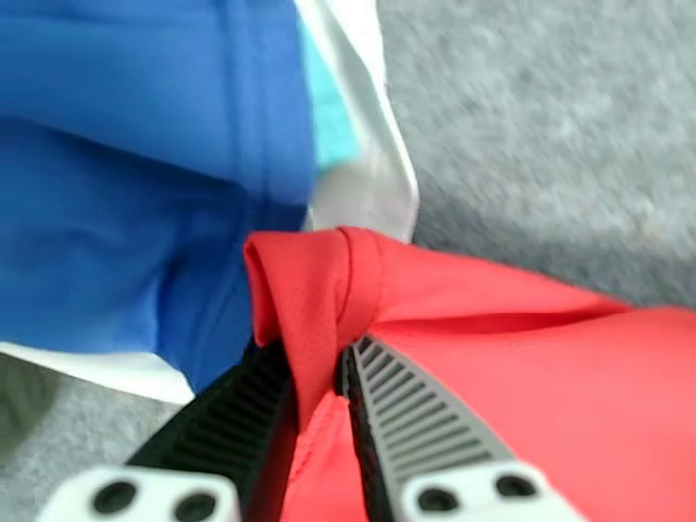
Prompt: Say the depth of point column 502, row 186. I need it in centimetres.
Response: 15.2 centimetres

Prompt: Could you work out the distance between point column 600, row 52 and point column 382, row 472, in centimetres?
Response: 13.4 centimetres

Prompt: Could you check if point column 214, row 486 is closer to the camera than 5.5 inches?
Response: yes

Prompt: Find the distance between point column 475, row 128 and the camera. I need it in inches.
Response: 5.9 inches

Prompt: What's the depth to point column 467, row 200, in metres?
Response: 0.152 metres

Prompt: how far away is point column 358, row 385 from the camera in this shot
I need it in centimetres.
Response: 10.3 centimetres

